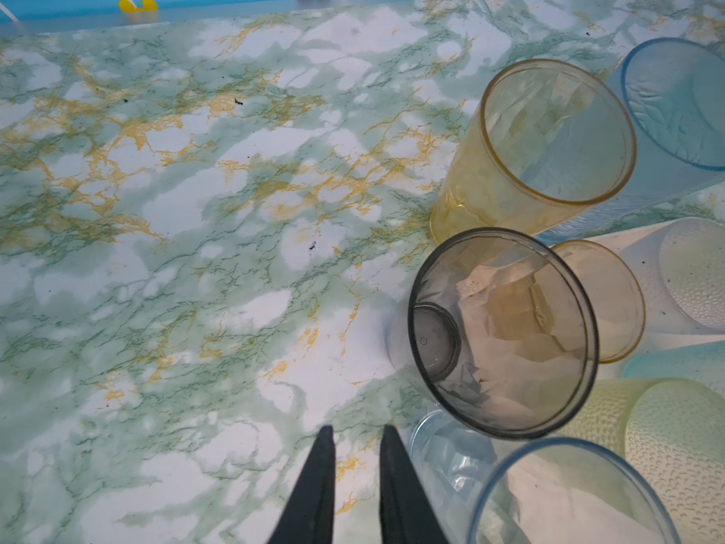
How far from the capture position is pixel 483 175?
0.581ft

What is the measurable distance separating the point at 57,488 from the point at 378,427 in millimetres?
227

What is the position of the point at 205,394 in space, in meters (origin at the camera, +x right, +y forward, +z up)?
(-0.119, 0.256, -0.086)

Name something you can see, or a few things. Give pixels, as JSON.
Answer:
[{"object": "smoky grey tumbler", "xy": [502, 331]}]

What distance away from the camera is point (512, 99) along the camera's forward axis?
0.189m

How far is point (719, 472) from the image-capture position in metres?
0.179

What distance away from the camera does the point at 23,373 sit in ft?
0.810

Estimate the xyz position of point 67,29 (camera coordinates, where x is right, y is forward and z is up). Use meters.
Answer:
(-0.298, 0.315, 0.228)

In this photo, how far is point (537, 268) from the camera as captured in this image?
0.163 metres

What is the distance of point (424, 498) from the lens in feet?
0.235

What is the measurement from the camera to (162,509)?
0.238 metres

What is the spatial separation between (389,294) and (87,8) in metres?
0.430

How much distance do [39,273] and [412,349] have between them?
0.309m

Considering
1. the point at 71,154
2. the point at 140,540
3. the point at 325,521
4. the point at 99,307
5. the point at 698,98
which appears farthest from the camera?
the point at 71,154

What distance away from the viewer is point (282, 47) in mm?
333

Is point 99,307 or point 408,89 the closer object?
point 99,307

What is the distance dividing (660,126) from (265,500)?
1.226ft

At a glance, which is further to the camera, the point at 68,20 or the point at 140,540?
the point at 68,20
